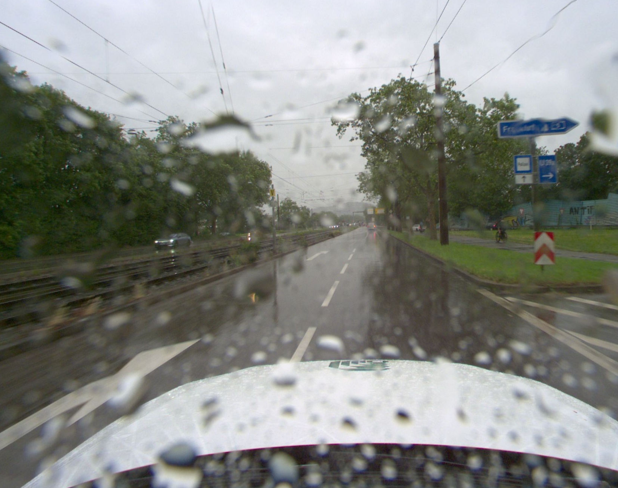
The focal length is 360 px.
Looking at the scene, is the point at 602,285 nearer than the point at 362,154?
Yes

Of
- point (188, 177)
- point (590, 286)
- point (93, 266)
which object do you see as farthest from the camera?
point (188, 177)

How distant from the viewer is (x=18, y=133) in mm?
31724

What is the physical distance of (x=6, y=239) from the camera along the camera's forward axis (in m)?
29.2

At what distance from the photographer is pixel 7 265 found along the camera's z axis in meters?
25.8

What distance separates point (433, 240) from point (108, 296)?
18.5m

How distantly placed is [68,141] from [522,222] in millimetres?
39616

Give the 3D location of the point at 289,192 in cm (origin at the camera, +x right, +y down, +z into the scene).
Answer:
(-85, -266, 1902)

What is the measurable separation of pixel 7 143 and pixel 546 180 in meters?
38.3

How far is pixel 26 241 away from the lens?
3093 centimetres

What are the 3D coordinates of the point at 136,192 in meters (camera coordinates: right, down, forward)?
(-20.23, -6.28, 46.38)

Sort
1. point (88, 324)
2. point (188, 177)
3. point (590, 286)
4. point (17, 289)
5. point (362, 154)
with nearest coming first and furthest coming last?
point (88, 324) → point (590, 286) → point (17, 289) → point (362, 154) → point (188, 177)

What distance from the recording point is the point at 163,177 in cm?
4990

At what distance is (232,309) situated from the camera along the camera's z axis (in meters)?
6.91

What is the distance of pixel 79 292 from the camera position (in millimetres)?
10223

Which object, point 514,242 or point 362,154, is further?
point 362,154

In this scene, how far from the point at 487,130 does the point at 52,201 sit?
34782 mm

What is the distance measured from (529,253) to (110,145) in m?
40.2

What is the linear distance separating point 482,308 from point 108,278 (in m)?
11.1

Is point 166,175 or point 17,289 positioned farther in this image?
point 166,175

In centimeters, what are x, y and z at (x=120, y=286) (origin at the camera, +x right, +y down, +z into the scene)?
(-521, 115, 1118)

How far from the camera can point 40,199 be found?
33414 millimetres

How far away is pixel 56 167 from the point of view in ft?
116
